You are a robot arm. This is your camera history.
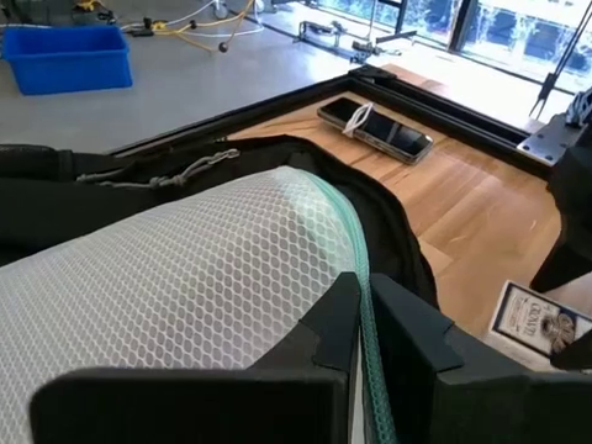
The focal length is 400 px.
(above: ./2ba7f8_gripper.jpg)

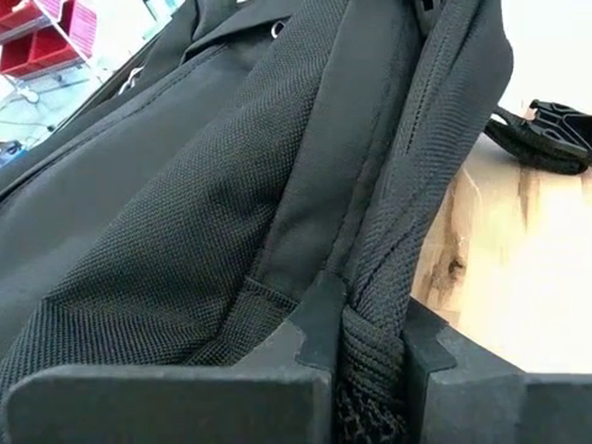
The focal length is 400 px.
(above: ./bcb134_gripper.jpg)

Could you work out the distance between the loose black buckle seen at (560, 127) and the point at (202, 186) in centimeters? 16.2 centimeters
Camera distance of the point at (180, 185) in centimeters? 13.2 centimeters
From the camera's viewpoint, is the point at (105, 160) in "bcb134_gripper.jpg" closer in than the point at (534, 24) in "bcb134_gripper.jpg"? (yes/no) yes
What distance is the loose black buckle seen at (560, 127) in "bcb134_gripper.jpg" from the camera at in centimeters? 17.7 centimeters
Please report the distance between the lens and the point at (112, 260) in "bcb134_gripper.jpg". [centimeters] 12.5 centimeters
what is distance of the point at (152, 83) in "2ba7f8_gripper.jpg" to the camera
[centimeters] 235.9 centimeters
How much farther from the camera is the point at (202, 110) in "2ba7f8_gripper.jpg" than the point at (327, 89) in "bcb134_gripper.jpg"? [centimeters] 200.4 centimeters
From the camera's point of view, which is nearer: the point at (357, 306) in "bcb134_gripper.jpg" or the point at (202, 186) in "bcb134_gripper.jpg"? the point at (357, 306) in "bcb134_gripper.jpg"
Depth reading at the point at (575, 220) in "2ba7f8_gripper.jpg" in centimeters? 25.5 centimeters
